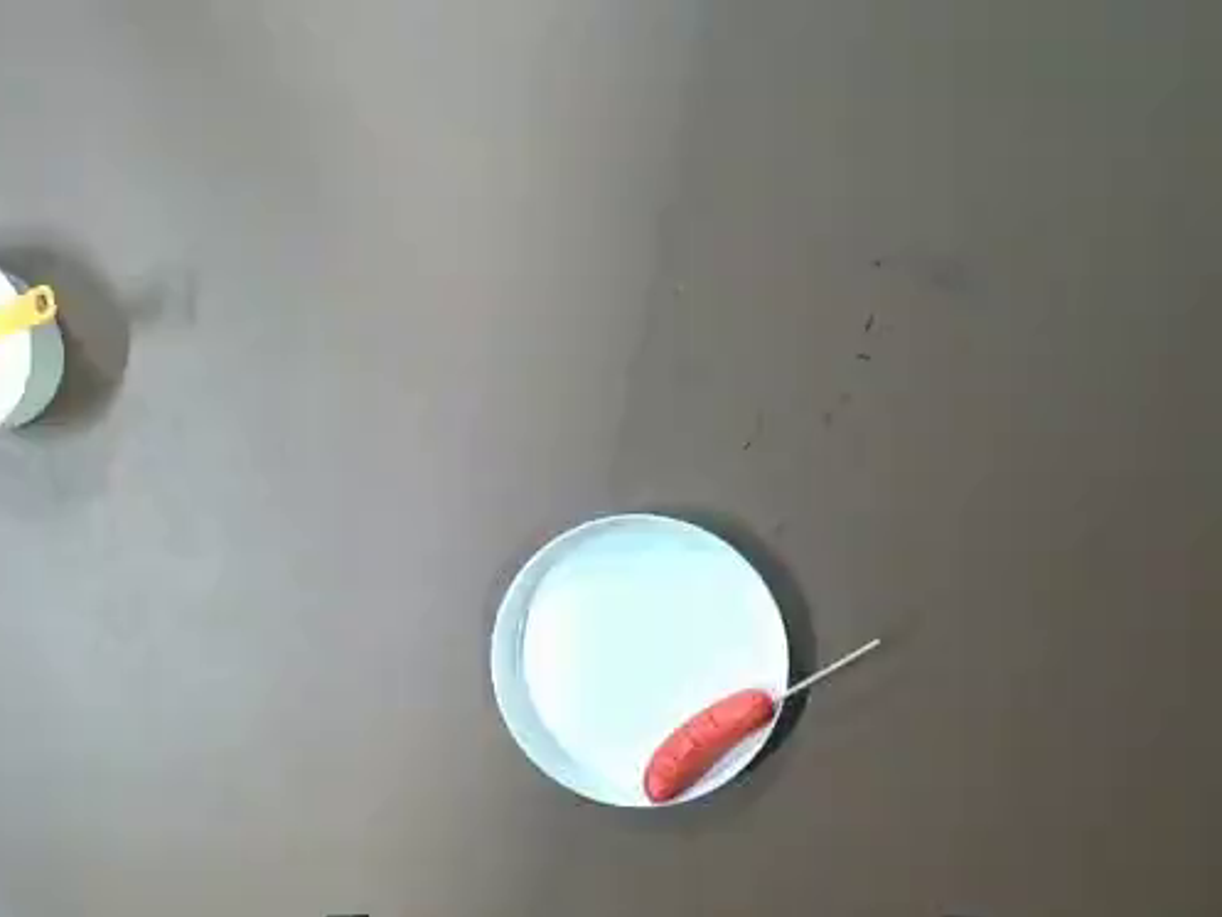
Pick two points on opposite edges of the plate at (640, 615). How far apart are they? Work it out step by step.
True span ≈ 18.2 cm
Opposite edges: (490, 660), (788, 660)
Span in the image = 788 - 490 = 298 px
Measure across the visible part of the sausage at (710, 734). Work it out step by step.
True span ≈ 9.3 cm
Opposite edges: (645, 788), (763, 692)
Span in the image = √((763 - 645)² + (788 - 692)²) = 152 px
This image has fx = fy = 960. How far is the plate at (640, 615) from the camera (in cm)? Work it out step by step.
Distance = focal length · true span / span in the image = 960 · 18.2 / 298 = 58.6 cm
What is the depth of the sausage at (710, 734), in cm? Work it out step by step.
Distance = focal length · true span / span in the image = 960 · 9.3 / 152 = 58.7 cm
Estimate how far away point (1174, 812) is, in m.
0.597
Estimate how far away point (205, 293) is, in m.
0.584
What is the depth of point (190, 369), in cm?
59.0
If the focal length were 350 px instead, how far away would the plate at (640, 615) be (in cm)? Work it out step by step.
Distance = focal length · true span / span in the image = 350 · 18.2 / 298 = 21.4 cm
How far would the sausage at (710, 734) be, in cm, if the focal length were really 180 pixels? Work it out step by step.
Distance = focal length · true span / span in the image = 180 · 9.3 / 152 = 11.0 cm
